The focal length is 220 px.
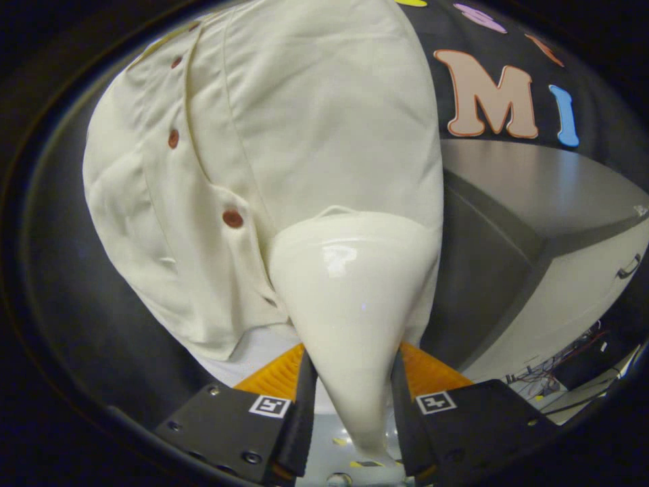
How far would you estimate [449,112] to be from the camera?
0.325 m

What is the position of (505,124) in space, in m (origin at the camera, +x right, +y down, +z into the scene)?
(0.415, -0.344, 0.300)

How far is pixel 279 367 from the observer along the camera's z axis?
3.93 inches

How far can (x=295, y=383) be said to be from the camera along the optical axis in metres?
0.085

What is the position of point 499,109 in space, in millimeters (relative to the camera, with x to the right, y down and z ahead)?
(392, -378, 280)

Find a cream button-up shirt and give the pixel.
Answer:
(297, 121)

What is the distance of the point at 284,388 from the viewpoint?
0.079 meters

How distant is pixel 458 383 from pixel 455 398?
0.072 feet

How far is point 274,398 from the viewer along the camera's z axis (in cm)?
6.5

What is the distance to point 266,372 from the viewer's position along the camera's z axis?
3.68 inches

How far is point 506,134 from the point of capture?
31.7cm

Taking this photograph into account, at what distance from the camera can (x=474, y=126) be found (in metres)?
0.329

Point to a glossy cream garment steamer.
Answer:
[351, 304]

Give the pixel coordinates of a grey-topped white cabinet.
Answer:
[568, 223]
